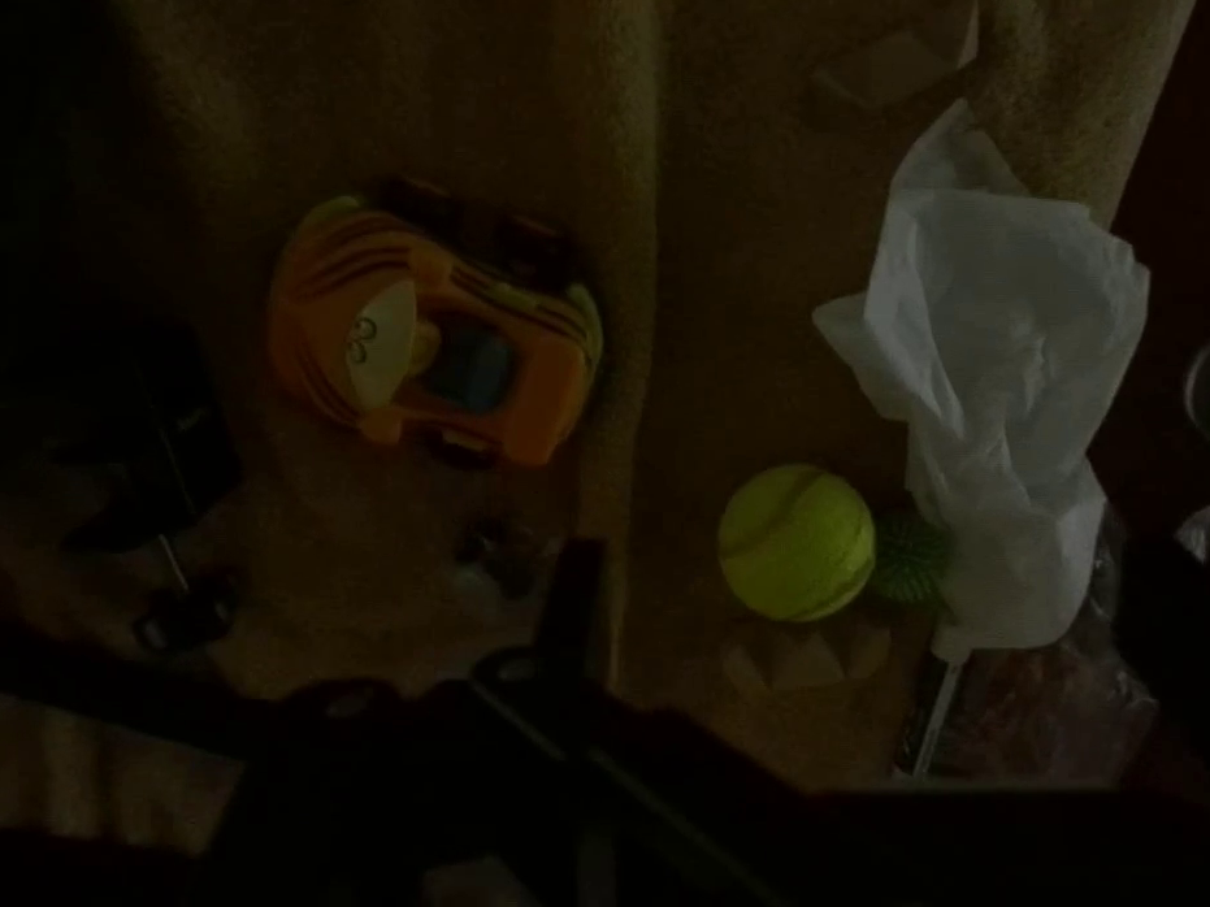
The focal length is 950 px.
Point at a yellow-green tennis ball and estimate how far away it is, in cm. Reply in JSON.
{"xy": [796, 543], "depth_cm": 35.6}
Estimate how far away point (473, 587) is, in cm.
39.4
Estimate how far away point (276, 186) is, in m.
0.35
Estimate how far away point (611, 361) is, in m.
0.36
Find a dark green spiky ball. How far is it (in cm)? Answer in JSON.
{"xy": [910, 559], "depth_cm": 39.0}
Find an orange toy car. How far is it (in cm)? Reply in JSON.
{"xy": [438, 334], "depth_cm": 33.1}
